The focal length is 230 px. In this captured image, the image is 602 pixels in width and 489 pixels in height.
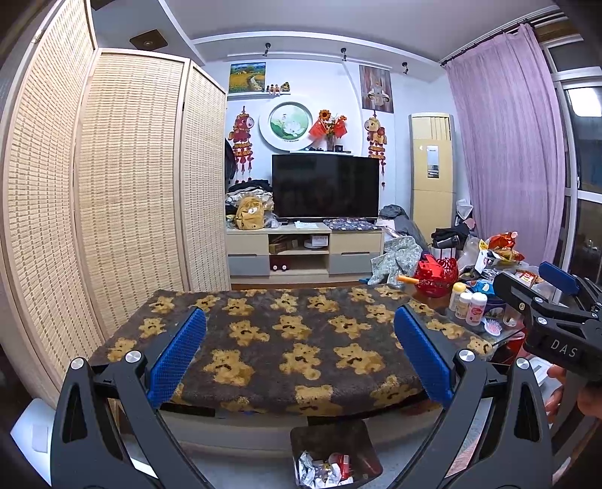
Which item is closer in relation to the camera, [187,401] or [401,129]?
[187,401]

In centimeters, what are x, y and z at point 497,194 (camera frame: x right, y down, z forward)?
(175.8, -43.4, 150.3)

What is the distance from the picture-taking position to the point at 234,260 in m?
1.911

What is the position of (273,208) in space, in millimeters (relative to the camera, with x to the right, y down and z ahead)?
(-272, -323, 2187)

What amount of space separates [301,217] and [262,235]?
49.4 cm

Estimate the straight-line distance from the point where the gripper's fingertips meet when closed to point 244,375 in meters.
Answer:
0.440

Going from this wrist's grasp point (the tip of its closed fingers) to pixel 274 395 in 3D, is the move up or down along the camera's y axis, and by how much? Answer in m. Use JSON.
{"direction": "down", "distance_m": 0.283}

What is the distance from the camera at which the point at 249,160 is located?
2.253 metres

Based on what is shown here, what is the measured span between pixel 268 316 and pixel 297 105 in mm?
2225

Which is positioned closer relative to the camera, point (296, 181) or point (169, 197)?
point (169, 197)

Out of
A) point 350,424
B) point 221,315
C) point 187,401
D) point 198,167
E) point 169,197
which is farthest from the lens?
point 198,167

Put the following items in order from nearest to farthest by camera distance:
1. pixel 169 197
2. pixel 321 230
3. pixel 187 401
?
pixel 187 401, pixel 169 197, pixel 321 230

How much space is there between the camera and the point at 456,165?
6.565ft

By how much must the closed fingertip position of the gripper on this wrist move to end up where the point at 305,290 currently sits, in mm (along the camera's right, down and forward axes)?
(14, 157, 791)

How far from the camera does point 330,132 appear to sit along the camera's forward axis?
220.6cm

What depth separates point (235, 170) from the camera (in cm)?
220.4

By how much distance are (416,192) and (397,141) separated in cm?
68.9

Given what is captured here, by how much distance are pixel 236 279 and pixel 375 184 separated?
164.9cm

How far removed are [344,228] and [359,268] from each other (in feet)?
1.278

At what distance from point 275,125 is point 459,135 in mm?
2032

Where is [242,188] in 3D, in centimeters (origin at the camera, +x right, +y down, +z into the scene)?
(-57.2, -51.2, 211.6)

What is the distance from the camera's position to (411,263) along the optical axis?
1.777 meters

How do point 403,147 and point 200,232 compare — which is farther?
point 403,147

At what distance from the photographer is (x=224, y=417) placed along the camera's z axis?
1.505ft

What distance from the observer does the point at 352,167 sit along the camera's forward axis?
2214 millimetres

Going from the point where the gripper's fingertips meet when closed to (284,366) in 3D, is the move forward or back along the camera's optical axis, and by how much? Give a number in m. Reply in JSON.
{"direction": "forward", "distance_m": 0.364}

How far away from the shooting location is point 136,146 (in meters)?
0.691
